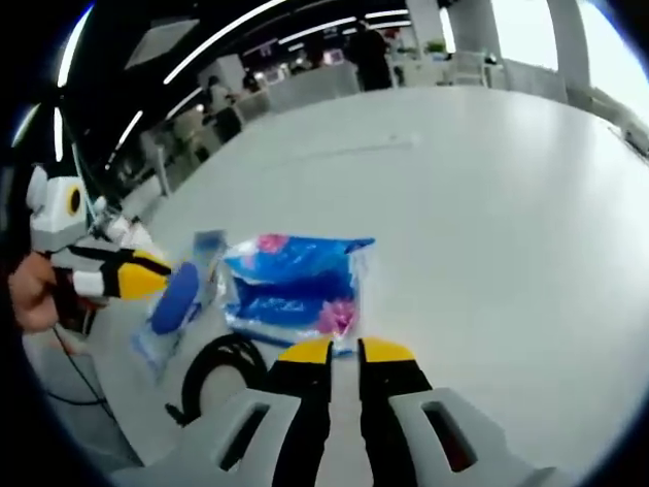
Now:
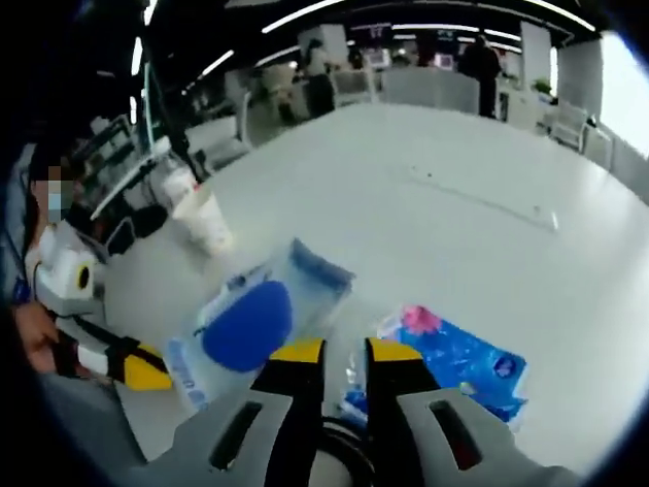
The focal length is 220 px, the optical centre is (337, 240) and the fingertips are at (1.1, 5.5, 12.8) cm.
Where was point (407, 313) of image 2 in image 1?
[263, 241]
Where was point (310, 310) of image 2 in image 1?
[209, 271]
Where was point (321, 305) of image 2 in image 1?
[214, 265]
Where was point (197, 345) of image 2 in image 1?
[148, 329]
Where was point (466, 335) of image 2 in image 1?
[310, 240]
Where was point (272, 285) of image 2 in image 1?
[186, 266]
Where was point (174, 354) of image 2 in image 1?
[135, 343]
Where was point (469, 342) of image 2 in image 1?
[312, 244]
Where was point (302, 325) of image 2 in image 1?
[204, 281]
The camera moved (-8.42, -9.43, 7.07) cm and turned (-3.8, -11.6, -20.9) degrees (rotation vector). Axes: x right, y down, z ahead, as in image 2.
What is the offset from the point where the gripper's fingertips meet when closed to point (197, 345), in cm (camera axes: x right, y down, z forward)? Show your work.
In image 1: (148, 329)
Lens distortion: too large to triangulate
Estimated depth ≈ 17.7 cm
Right of the camera ≈ -14.8 cm
Down from the camera ≈ 11.0 cm
Offset = (right, down, depth) - fingertips = (-14.8, 11.0, 17.7) - (1.1, 5.5, 12.8) = (-15.9, 5.5, 4.9) cm
Is that point where the fingertips would close? no
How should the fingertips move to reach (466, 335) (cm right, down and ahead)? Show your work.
In image 1: (310, 240)
Lens distortion: too large to triangulate
Estimated depth ≈ 14.6 cm
Right of the camera ≈ 10.6 cm
Down from the camera ≈ 7.8 cm
Offset = (right, down, depth) - fingertips = (10.6, 7.8, 14.6) - (1.1, 5.5, 12.8) = (9.5, 2.3, 1.8) cm
Is that point where the fingertips would close? no
